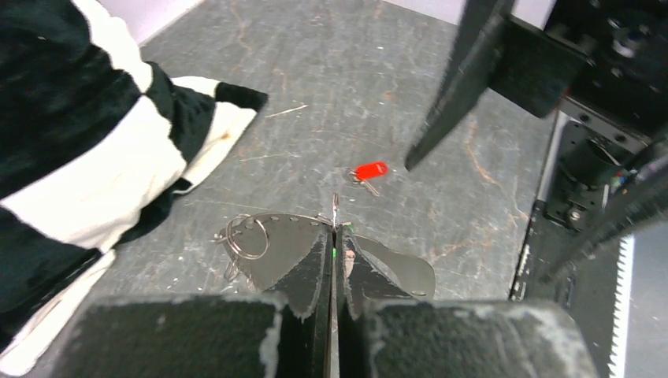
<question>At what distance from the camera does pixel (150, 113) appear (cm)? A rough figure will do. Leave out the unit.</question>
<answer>37</answer>
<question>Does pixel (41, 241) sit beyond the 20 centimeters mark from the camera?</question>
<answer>yes</answer>
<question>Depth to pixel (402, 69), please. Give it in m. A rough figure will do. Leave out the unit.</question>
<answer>0.61</answer>
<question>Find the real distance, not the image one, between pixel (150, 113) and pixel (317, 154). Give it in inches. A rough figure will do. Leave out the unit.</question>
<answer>9</answer>
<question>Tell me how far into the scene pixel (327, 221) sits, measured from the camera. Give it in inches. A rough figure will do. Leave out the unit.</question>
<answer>18</answer>
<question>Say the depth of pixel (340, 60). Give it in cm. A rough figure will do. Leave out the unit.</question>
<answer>61</answer>
